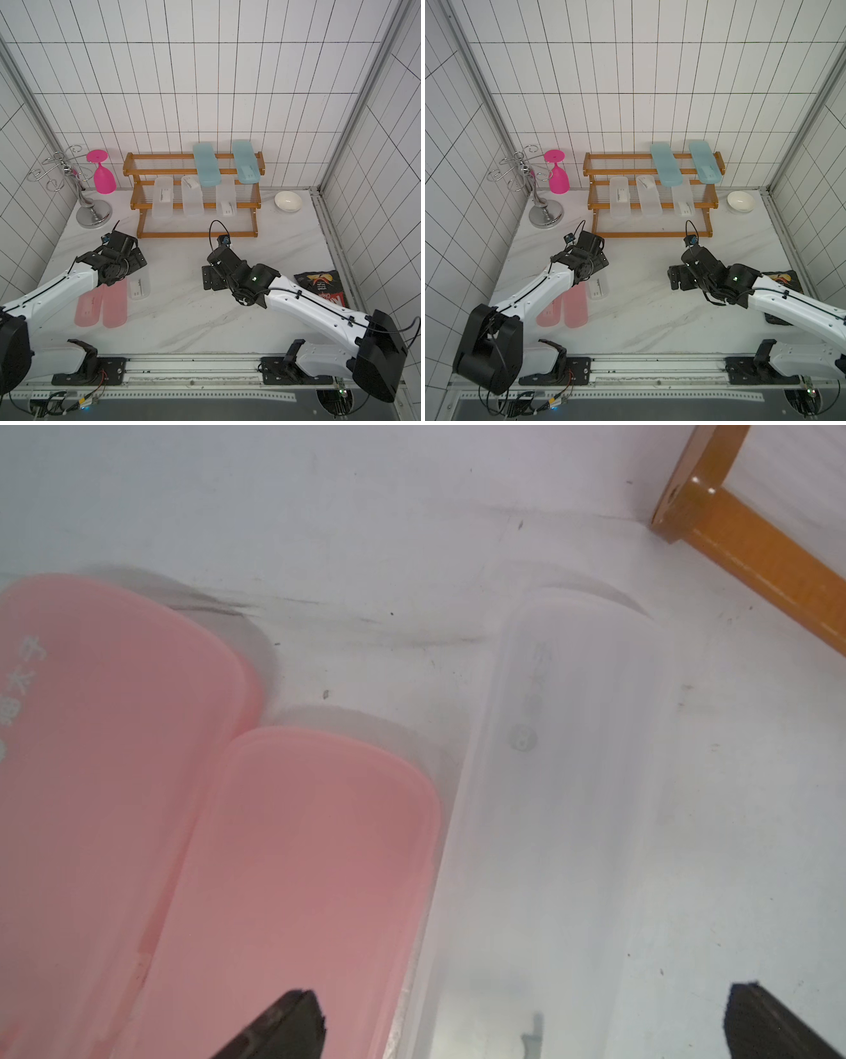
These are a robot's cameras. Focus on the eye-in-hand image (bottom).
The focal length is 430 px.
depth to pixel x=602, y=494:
17.0 cm
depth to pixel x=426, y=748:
16.4 cm
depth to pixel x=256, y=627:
16.9 cm
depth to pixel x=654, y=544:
16.8 cm
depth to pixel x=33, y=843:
15.5 cm
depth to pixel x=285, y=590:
16.9 cm
